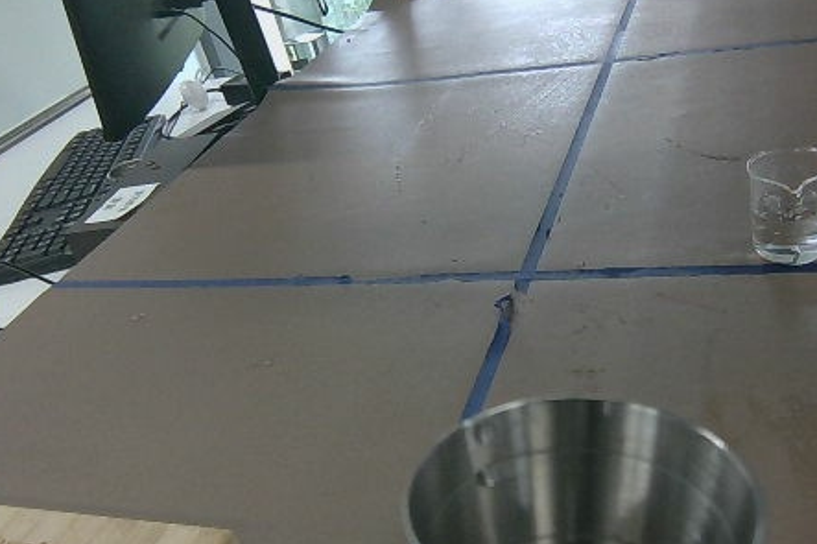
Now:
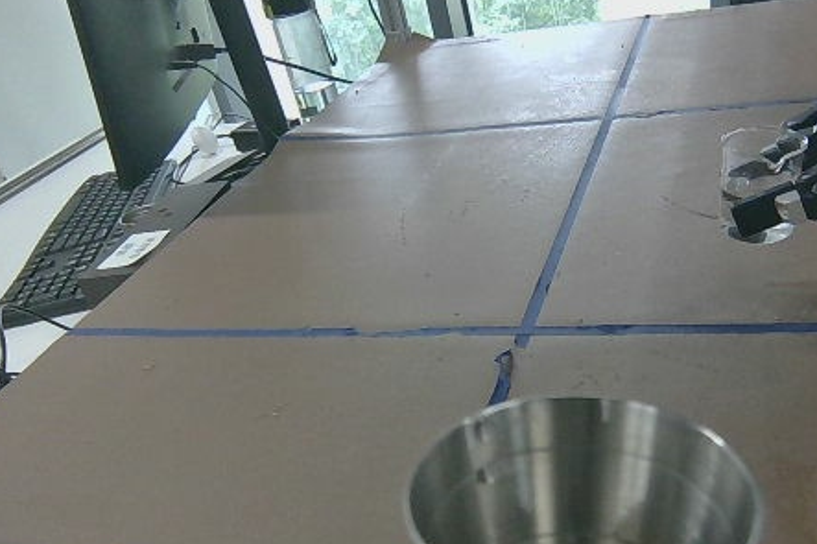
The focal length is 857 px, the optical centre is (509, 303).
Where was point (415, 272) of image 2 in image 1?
[411, 218]
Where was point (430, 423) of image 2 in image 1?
[428, 369]
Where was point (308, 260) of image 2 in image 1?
[301, 209]
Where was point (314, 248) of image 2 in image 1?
[306, 196]
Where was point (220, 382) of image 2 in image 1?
[211, 332]
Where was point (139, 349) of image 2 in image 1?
[127, 300]
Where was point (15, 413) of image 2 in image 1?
[1, 368]
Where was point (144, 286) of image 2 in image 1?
[131, 239]
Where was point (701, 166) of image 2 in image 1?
[706, 108]
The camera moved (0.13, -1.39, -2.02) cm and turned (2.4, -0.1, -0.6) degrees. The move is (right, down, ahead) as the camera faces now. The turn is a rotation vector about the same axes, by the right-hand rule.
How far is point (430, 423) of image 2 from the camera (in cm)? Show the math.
Same point in image 1: (428, 369)
Lens distortion: small
Without the rotation = (428, 369) rotated by (-2.4, 0.1, 0.6) degrees = (428, 404)
Parallax in y = 404 − 423 = -19 px
Pixels from centre = 404 − 303 = 101 px
Depth = (focal length × move down − pixels from centre × move ahead) / parallax = (857 × (-1.39) − 101 × (-2.02)) / (-19) = (-1191.23 − (-204.02)) / (-19) = -987.21 / (-19) = 52.0 cm
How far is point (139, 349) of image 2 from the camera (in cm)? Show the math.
Same point in image 1: (127, 300)
Lens distortion: small
Without the rotation = (127, 300) rotated by (-2.4, 0.1, 0.6) degrees = (128, 332)
Parallax in y = 332 − 349 = -17 px
Pixels from centre = 332 − 303 = 29 px
Depth = (focal length × move down − pixels from centre × move ahead) / parallax = (857 × (-1.39) − 29 × (-2.02)) / (-17) = (-1191.23 − (-58.58)) / (-17) = -1132.65 / (-17) = 66.6 cm
